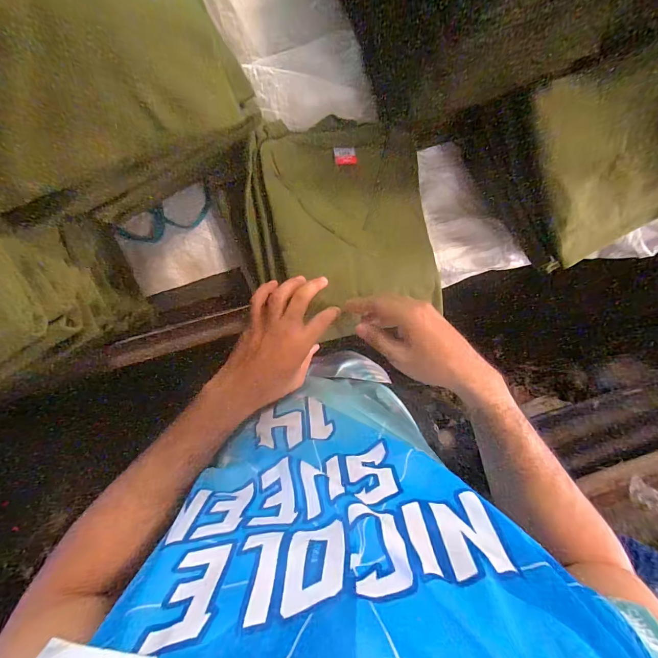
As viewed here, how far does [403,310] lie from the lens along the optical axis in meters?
0.389

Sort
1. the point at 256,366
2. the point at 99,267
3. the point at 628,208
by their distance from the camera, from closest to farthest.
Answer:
the point at 256,366 → the point at 99,267 → the point at 628,208

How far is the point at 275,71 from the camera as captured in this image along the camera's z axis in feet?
1.676

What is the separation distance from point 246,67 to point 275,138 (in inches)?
4.74

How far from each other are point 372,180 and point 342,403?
1.020 feet

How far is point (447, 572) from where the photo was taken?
20.3 cm

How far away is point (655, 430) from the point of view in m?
0.728

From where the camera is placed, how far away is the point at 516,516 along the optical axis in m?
0.346

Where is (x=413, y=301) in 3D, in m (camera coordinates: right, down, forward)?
(0.091, -0.030, 0.390)

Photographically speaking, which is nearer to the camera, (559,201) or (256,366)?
(256,366)

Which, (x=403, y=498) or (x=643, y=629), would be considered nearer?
(x=643, y=629)

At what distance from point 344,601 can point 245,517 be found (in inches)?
4.56

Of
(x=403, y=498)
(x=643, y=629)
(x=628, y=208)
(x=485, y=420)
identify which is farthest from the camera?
(x=628, y=208)

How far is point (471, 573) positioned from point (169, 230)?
0.529 meters

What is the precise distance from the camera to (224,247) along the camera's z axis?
1.755 feet

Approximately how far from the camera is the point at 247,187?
0.471 m

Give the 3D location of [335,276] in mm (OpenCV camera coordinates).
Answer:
(9, -70, 480)

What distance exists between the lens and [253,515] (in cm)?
29.0

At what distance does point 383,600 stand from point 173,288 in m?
0.477

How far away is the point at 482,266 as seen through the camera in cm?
57.7

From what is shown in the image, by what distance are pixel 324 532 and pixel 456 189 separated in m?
0.510

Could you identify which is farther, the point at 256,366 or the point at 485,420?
the point at 256,366

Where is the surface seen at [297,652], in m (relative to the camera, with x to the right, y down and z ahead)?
(-0.016, 0.161, 0.179)
